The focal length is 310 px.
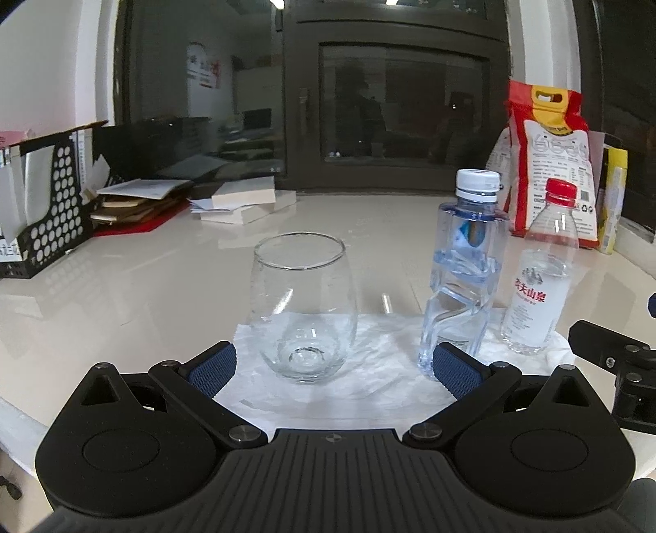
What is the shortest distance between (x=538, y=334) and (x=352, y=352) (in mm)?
193

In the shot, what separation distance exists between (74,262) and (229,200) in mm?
418

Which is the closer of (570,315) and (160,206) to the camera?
(570,315)

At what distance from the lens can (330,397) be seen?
242mm

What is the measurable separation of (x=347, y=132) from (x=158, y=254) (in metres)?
0.649

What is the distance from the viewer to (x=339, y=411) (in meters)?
0.227

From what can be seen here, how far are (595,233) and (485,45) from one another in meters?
0.677

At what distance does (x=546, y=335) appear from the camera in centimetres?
25.7

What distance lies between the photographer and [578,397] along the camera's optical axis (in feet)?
0.223

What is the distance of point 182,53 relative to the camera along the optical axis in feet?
2.468

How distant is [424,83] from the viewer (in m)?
0.799

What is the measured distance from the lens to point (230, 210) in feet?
2.259

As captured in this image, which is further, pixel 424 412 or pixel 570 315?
pixel 570 315

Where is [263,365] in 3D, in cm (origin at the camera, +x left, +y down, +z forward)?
(6.9, 8.9, 27.5)

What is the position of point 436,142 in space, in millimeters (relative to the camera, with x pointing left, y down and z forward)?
(-317, -409, 888)

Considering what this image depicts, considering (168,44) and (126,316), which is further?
(168,44)

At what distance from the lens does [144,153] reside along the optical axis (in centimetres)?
90.5
